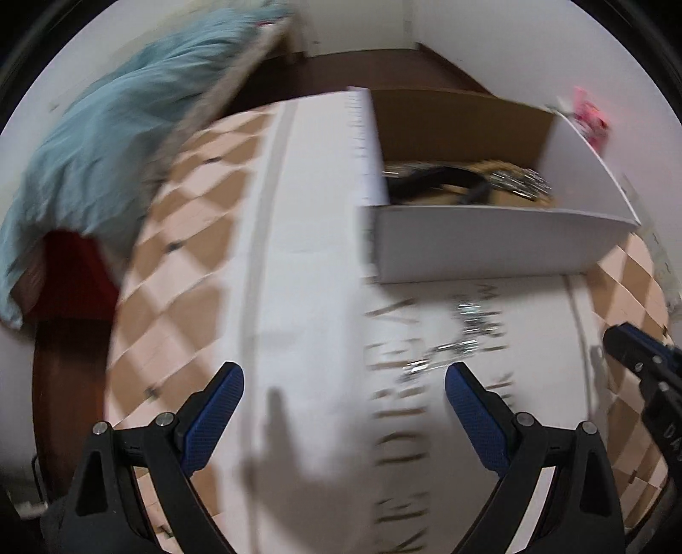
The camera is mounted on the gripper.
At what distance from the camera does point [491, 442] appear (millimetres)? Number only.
64
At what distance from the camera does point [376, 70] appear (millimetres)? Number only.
1235
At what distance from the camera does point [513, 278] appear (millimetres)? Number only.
149
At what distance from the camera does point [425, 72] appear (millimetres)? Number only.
1189
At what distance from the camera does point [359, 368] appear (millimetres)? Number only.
140
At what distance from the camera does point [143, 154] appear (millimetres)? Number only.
241
